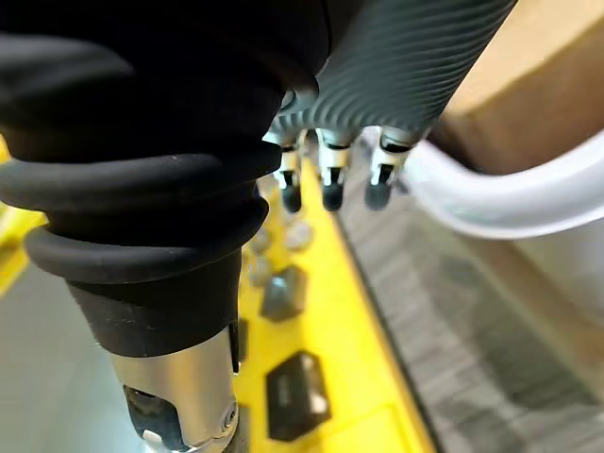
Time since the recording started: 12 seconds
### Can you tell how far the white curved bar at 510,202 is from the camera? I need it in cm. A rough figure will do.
Depth: 13 centimetres.

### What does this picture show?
It shows a close-up of a black and metal robotic hand over a blurry yellow surface with dark objects on it.

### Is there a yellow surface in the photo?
Yes, there is a yellow surface behind the robot fingers.

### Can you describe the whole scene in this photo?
Black, ribbed robot fingers with metal joints and dark tips fill the upper and left parts of the view. Behind them is a blurry yellow surface with dark angular objects and some small rounded ones on it. A white curved shape stands out on the right, above a grey, streaked surface.

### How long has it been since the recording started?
It has been 12 seconds since the recording started.

